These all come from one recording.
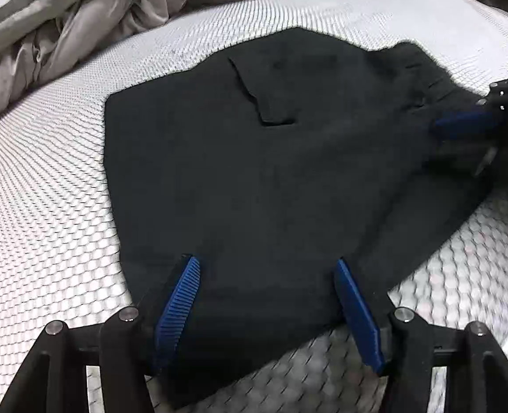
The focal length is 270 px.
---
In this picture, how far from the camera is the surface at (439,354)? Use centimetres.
approx. 6.2 centimetres
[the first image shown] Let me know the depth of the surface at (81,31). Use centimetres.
approx. 37.8 centimetres
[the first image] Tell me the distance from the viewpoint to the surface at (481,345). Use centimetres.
approx. 5.3 centimetres
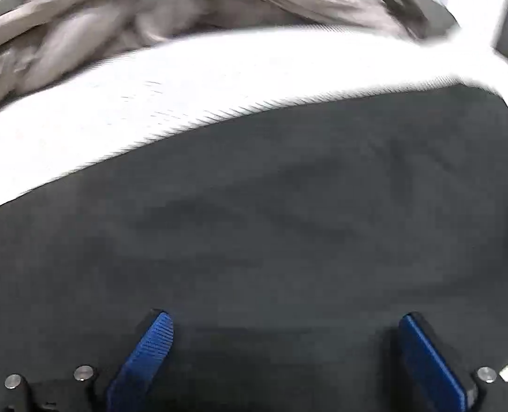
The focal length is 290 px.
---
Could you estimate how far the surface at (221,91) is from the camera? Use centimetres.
approx. 41.1 centimetres
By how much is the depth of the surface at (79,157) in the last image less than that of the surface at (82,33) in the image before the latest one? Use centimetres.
7.8 centimetres
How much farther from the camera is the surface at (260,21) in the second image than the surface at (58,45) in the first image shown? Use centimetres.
30.2 centimetres
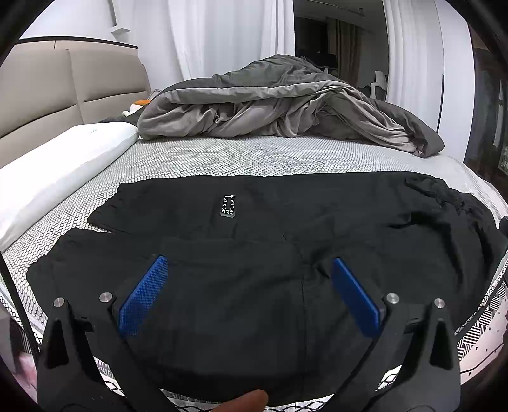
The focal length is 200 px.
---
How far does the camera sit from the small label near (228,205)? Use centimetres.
approx. 31.6 centimetres
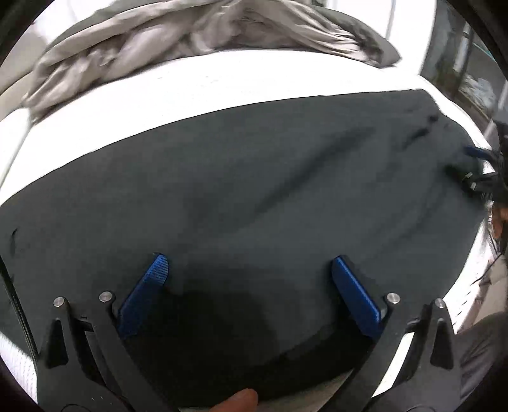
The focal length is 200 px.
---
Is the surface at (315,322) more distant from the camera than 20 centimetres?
no
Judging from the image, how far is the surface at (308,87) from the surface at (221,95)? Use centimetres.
approx. 18.8 centimetres
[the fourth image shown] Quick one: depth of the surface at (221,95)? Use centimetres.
approx. 29.7 centimetres
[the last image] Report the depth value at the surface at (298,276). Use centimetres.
approx. 12.0 centimetres
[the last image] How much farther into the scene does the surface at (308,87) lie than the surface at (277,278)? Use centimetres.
approx. 22.8 centimetres
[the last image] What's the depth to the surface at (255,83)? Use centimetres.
approx. 33.4 centimetres
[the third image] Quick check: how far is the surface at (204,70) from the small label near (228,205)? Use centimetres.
approx. 215.6 centimetres
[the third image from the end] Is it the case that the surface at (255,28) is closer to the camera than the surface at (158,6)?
no
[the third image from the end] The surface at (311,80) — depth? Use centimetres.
approx. 45.3 centimetres
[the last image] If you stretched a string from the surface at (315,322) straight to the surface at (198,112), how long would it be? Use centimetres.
approx. 28.8 centimetres
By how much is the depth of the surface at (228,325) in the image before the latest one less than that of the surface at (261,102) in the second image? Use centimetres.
23.0 centimetres
